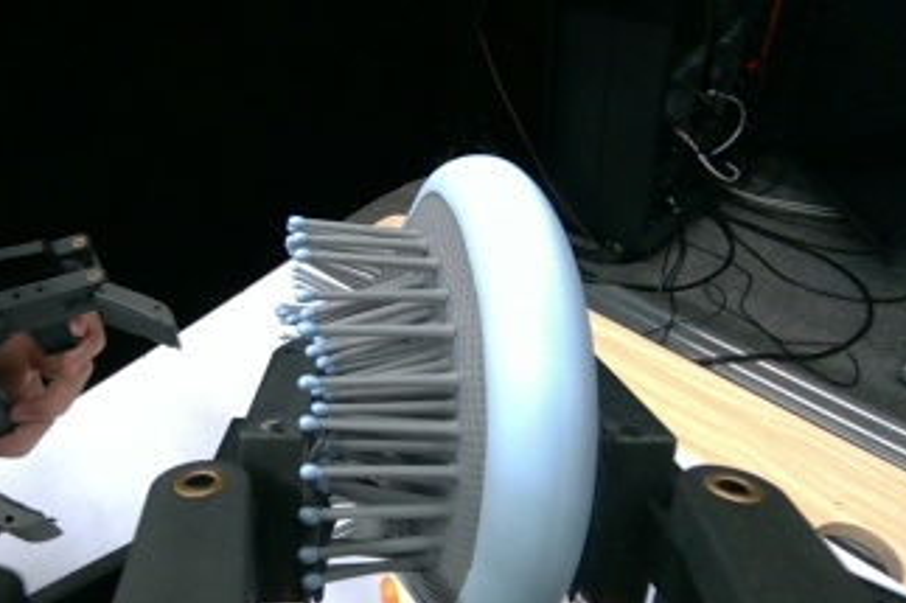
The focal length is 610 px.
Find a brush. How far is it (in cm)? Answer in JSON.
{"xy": [436, 315], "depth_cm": 8.5}
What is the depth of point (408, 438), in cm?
7.8
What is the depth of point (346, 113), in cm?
142.1
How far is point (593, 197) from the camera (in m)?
1.521
